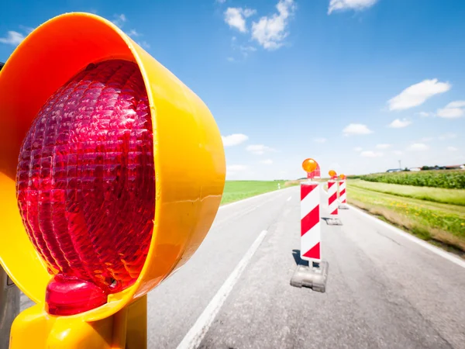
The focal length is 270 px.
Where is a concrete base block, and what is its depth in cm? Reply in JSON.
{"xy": [311, 276], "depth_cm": 331.6}
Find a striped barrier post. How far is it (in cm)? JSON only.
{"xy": [311, 236], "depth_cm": 344.4}
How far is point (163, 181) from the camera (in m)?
0.890
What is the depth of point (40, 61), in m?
1.048
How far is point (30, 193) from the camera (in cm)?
97.2
